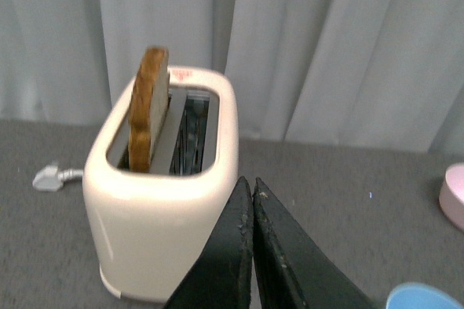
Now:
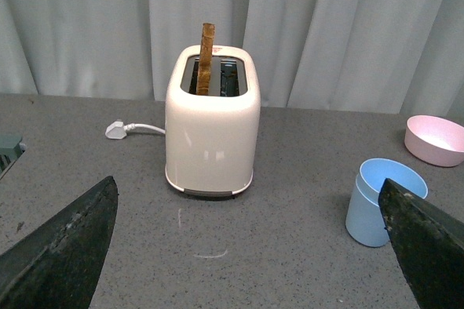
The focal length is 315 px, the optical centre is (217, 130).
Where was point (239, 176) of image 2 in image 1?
hidden
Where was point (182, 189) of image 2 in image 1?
[118, 292]
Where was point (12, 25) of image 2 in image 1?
out of view
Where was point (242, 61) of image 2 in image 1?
[218, 97]
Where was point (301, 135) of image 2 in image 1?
[300, 185]
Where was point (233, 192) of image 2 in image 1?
hidden
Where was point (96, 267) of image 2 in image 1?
on the gripper
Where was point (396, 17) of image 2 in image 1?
[437, 31]
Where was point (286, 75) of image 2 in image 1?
[284, 101]
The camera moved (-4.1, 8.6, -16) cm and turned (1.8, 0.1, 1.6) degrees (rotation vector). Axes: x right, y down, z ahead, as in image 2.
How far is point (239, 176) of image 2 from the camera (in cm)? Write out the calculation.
Match in image 1: hidden, so can't triangulate
Estimated depth: about 44.7 cm
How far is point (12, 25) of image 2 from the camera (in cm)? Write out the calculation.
Match in image 1: out of view, so can't triangulate
Estimated depth: about 62.7 cm
